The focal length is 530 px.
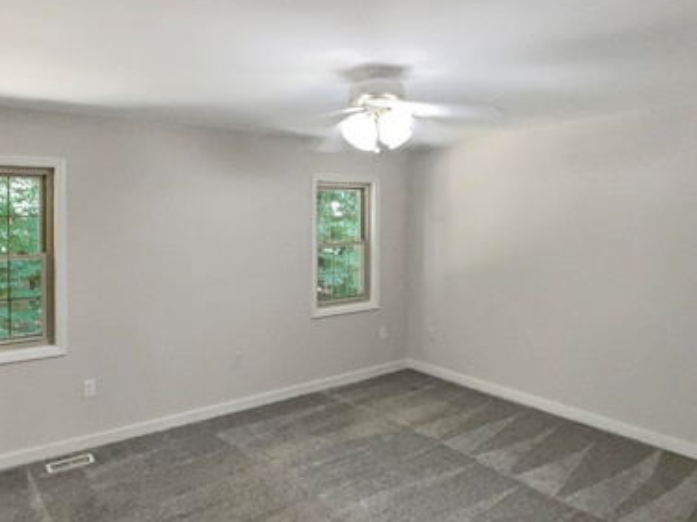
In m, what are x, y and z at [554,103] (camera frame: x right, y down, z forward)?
(1.31, -1.00, 3.56)

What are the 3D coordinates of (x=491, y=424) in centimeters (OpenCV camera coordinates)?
(112, 131, 423)

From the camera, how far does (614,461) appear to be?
3624 millimetres

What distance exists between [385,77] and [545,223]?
245cm

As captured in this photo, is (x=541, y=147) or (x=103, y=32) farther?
(x=541, y=147)

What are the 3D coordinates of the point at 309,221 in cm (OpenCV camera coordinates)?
(-38, -35, 489)

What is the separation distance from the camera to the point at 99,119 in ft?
12.0

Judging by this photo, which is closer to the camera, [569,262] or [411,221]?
[569,262]

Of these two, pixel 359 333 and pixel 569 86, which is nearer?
pixel 569 86

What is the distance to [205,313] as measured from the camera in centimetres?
423

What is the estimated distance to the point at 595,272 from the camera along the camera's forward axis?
4253 millimetres

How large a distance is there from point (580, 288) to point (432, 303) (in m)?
1.56

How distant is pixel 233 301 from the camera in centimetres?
441

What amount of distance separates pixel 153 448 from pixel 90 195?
1852 millimetres

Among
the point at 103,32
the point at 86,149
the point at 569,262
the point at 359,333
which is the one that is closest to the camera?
the point at 103,32

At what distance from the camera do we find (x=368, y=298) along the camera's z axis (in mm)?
5549

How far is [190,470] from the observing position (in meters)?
3.33

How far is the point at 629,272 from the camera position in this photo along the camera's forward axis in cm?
406

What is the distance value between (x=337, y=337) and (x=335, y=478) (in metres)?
1.99

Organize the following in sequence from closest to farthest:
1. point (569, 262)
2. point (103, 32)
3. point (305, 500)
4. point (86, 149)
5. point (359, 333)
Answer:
point (103, 32), point (305, 500), point (86, 149), point (569, 262), point (359, 333)

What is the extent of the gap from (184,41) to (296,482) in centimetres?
254

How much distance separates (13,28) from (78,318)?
83.8 inches

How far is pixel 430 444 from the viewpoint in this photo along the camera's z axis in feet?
12.6
